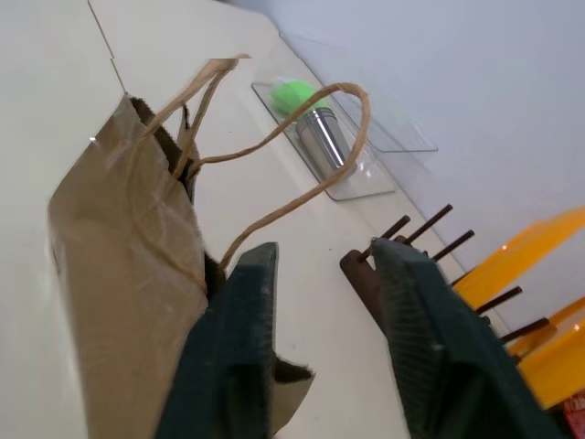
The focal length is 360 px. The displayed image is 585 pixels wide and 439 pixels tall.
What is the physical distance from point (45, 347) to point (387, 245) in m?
0.216

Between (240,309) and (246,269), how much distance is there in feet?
0.040

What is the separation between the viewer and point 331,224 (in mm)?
438

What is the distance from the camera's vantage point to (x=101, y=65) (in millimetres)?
377

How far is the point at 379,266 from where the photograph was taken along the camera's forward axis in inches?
3.66

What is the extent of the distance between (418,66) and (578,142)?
9.76 inches

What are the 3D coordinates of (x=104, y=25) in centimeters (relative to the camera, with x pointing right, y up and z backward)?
(-22.1, 23.7, -42.9)

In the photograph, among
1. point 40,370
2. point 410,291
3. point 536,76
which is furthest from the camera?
point 536,76

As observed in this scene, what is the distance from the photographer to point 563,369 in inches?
9.71

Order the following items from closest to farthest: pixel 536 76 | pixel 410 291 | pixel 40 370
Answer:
pixel 410 291 < pixel 40 370 < pixel 536 76

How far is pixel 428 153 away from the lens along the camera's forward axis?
1.872 feet

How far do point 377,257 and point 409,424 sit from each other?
0.128 ft

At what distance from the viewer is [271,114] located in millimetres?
523

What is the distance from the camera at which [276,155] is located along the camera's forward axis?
1.518ft

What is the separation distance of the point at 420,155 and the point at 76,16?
0.503m

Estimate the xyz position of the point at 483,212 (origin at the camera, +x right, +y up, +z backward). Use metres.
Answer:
(0.288, 0.013, -0.526)

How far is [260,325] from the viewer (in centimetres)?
6.5

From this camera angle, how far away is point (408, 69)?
582mm

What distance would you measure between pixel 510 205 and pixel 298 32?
51.5 centimetres

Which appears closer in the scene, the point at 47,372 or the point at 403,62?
the point at 47,372

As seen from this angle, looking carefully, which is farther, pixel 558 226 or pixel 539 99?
pixel 539 99

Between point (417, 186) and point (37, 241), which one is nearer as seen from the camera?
point (37, 241)

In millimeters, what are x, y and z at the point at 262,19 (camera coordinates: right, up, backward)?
(-52, 422, -748)
